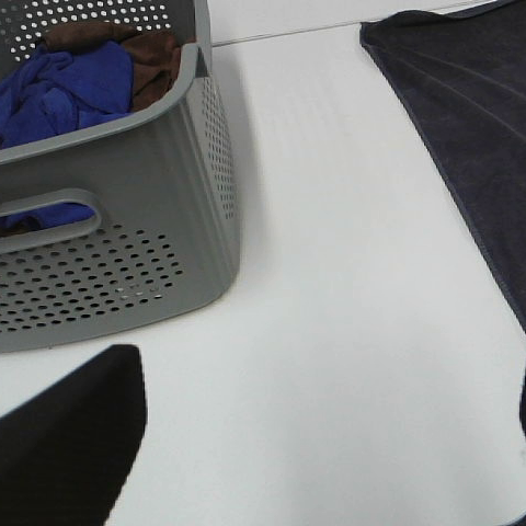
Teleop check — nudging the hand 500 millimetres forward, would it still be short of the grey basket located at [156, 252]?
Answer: nope
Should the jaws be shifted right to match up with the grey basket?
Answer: nope
